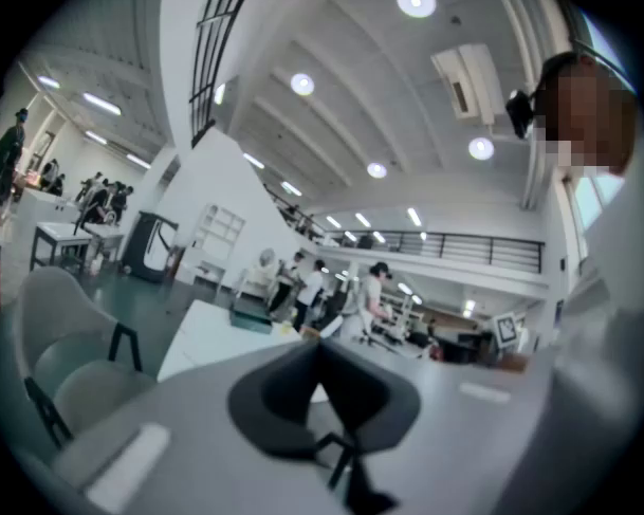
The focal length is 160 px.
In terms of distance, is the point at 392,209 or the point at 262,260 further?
the point at 392,209

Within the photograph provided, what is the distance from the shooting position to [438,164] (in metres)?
4.066

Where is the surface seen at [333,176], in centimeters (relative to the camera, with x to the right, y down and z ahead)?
(53.3, -365.4, 670.2)

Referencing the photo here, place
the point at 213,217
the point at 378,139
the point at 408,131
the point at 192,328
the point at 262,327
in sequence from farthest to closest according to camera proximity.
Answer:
the point at 378,139 > the point at 408,131 > the point at 213,217 > the point at 262,327 > the point at 192,328

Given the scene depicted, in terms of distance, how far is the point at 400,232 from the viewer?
4.548 m

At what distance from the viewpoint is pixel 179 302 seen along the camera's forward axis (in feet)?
5.943

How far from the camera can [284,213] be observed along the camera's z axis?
6.008m

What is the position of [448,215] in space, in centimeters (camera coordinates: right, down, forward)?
(351.8, -118.1, 370.6)

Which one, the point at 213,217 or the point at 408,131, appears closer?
the point at 213,217

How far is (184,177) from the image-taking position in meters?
2.636

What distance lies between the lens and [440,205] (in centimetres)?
393.1

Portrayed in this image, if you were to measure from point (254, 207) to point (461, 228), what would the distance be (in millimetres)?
5349

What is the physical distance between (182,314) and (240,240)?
2.324 m

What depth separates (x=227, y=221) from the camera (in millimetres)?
3346

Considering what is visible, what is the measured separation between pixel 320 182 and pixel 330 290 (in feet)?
20.089

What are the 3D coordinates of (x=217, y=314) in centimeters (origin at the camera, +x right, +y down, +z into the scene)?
(-56.6, 31.0, 74.1)

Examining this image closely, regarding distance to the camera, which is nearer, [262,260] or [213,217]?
[213,217]

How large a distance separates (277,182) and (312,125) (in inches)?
149.67

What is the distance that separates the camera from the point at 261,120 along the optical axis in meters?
4.706

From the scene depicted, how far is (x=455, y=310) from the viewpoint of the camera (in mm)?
5592

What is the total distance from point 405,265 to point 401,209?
129.31 inches

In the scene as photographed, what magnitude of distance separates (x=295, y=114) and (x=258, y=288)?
19.059ft

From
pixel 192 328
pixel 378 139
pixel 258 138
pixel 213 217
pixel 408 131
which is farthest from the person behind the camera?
pixel 258 138
